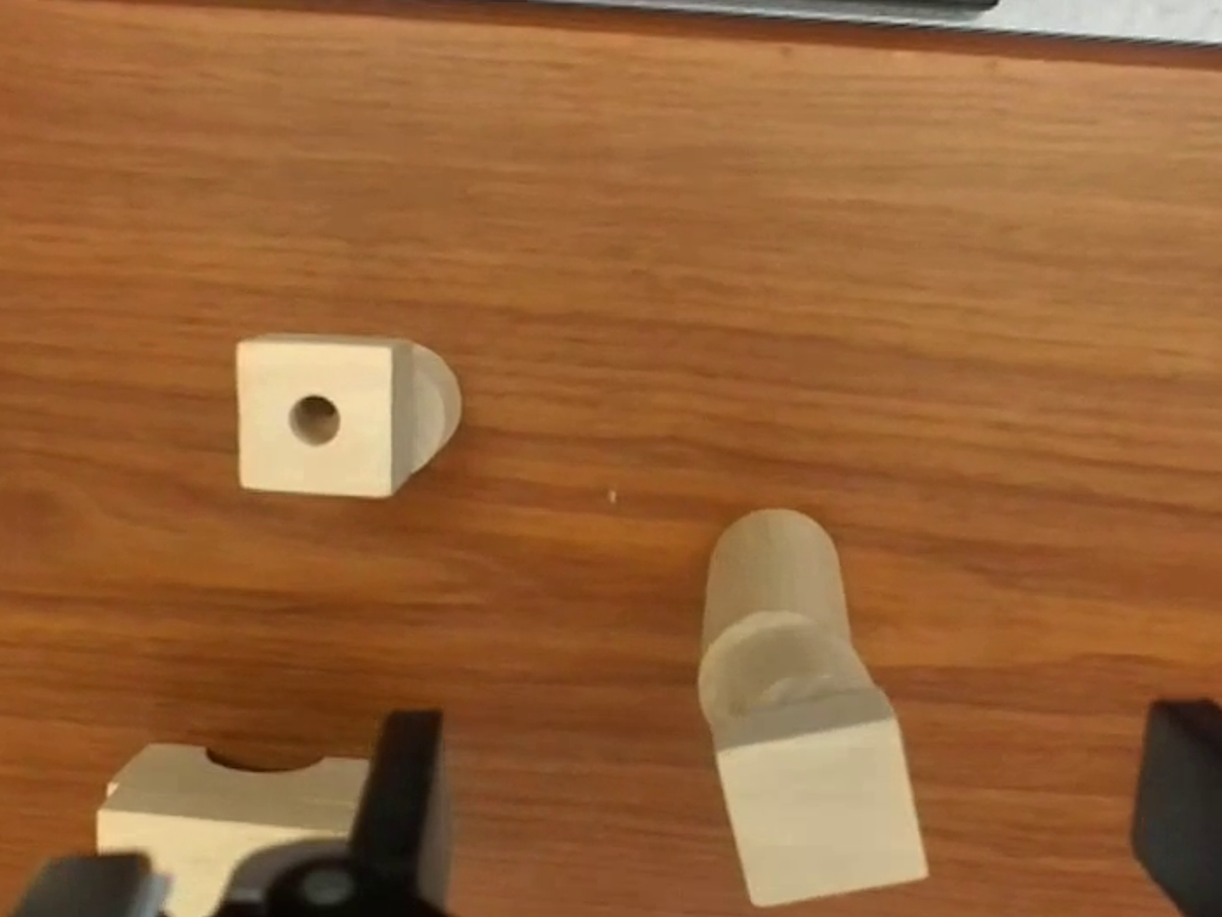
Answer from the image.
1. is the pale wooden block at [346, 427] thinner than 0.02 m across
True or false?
False
